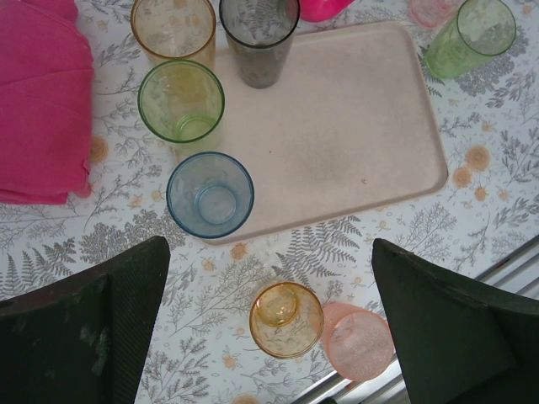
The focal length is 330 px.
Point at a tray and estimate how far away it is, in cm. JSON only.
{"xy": [337, 125], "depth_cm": 48.0}
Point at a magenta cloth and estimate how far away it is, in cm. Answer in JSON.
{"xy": [37, 101], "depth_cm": 37.3}
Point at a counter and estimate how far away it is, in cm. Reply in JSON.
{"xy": [472, 220], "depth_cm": 49.3}
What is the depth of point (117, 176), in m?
0.445
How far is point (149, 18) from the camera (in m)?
0.330
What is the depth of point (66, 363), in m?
0.075
